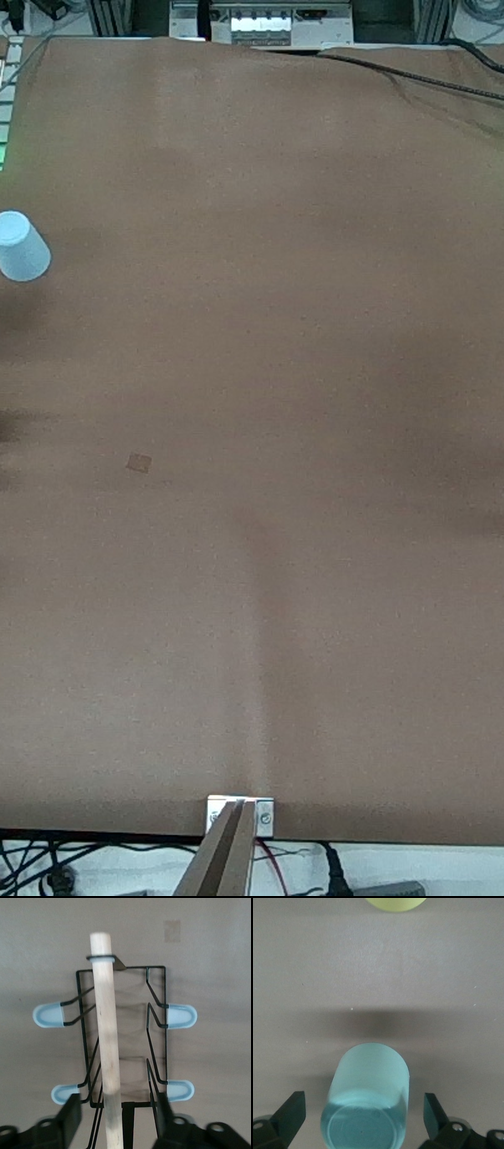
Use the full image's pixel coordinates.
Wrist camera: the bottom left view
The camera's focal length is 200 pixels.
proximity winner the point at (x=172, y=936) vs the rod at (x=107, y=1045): rod at (x=107, y=1045)
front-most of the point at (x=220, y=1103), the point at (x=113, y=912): point at (x=113, y=912)
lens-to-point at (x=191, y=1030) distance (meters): 0.316
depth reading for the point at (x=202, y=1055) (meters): 0.324
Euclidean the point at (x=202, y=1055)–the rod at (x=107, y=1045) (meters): 0.235
